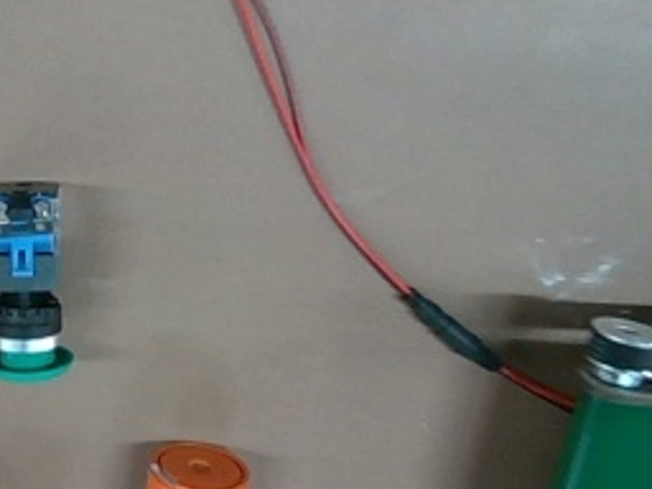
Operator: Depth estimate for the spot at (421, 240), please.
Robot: 0.452m
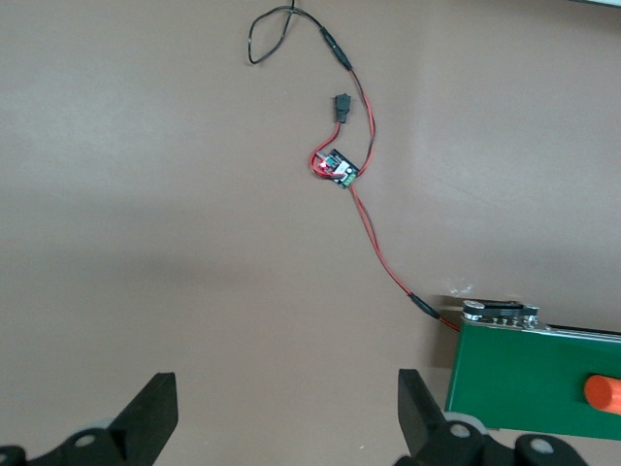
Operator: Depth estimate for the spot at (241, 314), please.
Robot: 0.573m
